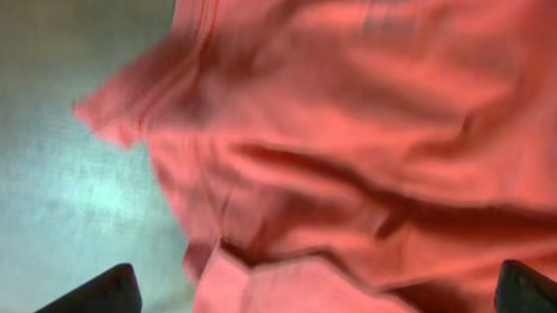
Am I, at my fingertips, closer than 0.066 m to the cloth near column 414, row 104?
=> no
